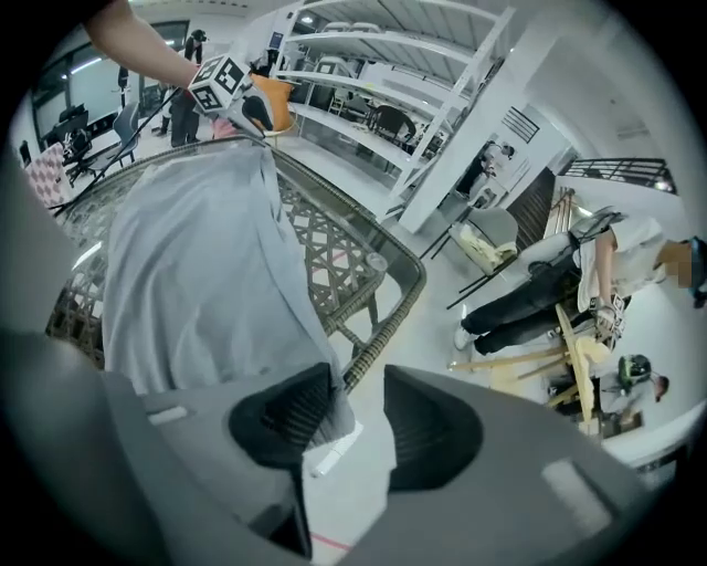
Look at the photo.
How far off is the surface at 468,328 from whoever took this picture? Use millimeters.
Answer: Around 1103 millimeters.
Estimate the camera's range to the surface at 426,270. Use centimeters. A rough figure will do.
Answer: Around 151 centimeters.
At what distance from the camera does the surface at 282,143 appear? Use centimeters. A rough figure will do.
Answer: Around 169 centimeters.
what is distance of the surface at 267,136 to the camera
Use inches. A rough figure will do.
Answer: Around 41 inches.
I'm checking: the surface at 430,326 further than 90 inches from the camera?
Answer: No.
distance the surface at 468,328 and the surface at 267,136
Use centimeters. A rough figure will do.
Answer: Around 225 centimeters.
